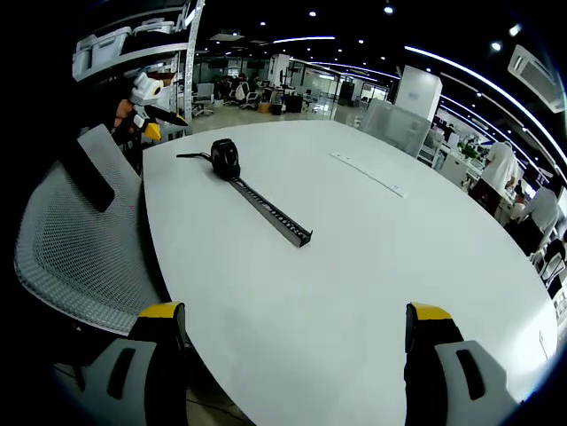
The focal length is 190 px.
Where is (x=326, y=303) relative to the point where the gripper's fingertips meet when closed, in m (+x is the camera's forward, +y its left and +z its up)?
(0.108, -0.044, -0.053)

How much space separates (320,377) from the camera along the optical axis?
0.513ft

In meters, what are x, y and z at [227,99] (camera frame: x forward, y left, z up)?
(4.408, 1.830, 3.433)

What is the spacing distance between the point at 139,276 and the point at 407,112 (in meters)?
1.400

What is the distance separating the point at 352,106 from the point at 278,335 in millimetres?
6694

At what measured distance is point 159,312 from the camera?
79 mm

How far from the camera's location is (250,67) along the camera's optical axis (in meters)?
4.739

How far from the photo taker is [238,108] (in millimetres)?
4380

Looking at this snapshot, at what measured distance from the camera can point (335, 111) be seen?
4605mm

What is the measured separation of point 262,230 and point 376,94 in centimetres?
669.3

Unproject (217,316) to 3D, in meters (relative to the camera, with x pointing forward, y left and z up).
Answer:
(0.198, 0.091, -0.120)

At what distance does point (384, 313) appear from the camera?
22.5cm

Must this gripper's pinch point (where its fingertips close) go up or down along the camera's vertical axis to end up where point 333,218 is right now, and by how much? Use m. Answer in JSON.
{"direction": "up", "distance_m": 0.063}

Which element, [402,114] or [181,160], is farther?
[402,114]

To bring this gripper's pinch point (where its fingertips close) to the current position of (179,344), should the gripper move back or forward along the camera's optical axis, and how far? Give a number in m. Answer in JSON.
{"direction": "back", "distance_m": 0.062}

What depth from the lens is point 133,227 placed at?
26.8 centimetres

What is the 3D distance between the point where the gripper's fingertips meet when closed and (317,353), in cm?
11.5

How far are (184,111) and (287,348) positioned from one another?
1312 mm

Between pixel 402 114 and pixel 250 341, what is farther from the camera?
pixel 402 114

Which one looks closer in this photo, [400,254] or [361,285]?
[361,285]

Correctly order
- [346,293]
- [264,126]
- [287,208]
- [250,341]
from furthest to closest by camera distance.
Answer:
[264,126] > [287,208] > [346,293] > [250,341]

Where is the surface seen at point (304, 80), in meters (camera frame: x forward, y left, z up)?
(4.898, -0.439, 4.509)

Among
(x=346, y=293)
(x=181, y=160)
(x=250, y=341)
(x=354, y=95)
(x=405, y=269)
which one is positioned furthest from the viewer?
(x=354, y=95)

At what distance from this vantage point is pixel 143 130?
0.884 ft

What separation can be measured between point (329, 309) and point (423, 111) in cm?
519.6

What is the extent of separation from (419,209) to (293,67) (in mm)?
6683

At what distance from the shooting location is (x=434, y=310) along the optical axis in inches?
3.03
